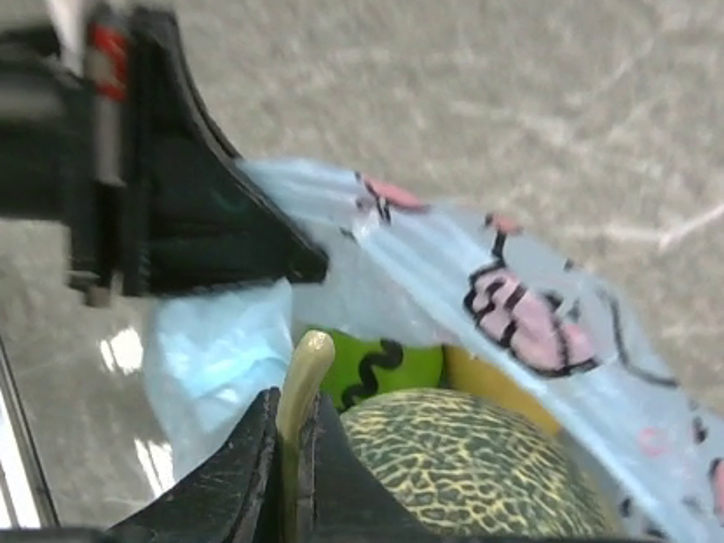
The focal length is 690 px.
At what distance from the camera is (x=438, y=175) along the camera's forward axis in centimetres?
50.1

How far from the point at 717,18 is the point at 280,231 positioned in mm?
439

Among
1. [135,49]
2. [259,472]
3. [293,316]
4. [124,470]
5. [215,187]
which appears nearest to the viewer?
[259,472]

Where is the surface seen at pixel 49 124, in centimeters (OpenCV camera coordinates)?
(-10.3, -4.8, 22.2)

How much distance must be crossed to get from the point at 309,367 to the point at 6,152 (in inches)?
6.37

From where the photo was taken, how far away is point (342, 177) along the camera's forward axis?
27.3cm

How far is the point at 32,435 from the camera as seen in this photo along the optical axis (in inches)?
17.19

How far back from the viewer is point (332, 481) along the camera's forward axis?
9.1 cm

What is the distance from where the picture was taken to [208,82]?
1.773 feet

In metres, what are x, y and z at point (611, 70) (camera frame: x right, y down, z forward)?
(0.184, -0.148, 0.531)

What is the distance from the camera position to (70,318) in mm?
468

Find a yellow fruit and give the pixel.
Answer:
(498,379)

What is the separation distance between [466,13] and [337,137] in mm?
149

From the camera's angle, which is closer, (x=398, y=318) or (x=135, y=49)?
(x=135, y=49)

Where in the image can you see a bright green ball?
(384, 367)

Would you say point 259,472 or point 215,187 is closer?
point 259,472

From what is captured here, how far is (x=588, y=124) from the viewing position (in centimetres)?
51.3

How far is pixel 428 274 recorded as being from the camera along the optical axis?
249 mm

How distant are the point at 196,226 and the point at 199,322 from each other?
0.122 feet
